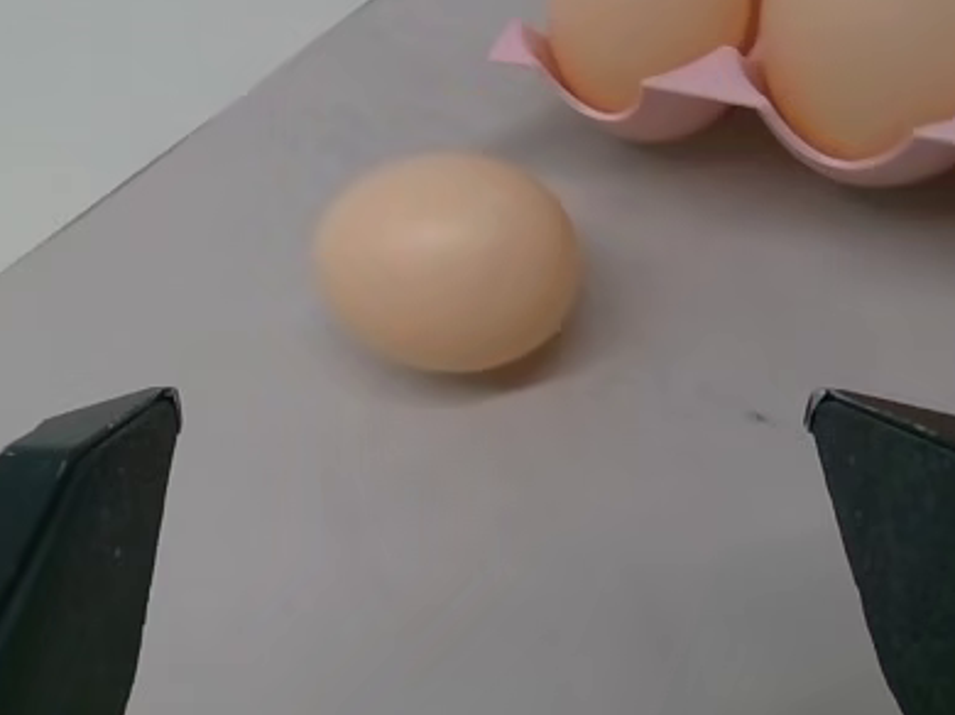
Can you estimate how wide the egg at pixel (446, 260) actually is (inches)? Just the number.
1.8
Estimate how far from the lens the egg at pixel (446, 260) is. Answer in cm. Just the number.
16.0
